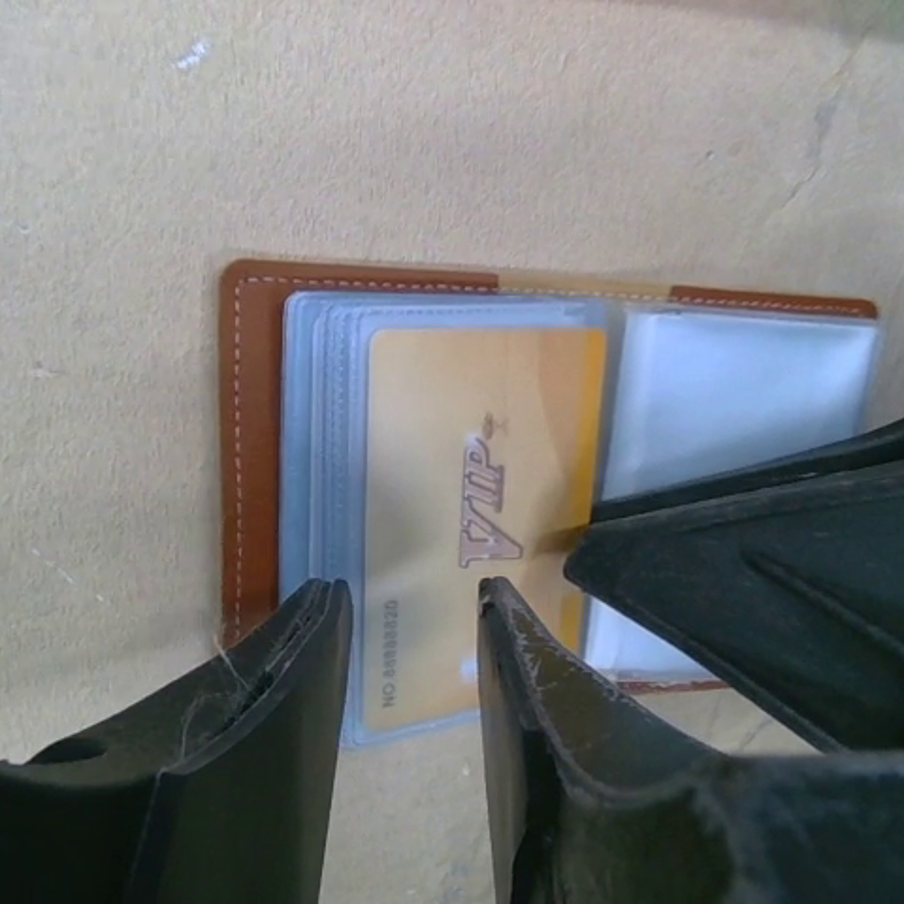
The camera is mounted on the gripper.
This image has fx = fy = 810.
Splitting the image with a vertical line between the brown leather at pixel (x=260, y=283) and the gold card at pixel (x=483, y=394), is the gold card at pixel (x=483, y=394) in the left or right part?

right

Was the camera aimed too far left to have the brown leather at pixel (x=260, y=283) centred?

no

